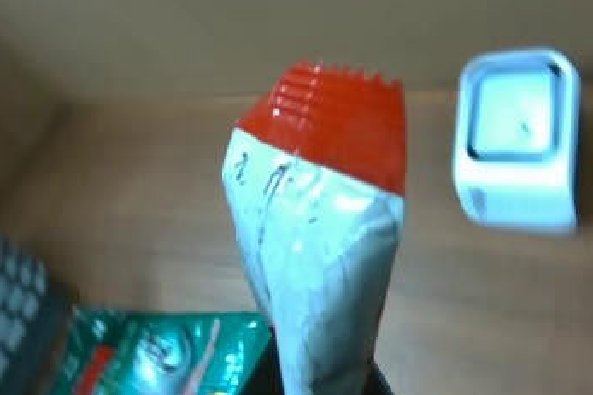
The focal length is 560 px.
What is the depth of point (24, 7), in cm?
77.1
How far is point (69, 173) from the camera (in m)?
0.862
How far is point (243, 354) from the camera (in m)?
0.466
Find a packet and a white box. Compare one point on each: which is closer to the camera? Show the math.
Packet: pixel (154, 371), depth ≈ 52.2 cm
White box: pixel (518, 108), depth ≈ 43.9 cm
Compare the depths: 43.9 < 52.2
Answer: white box
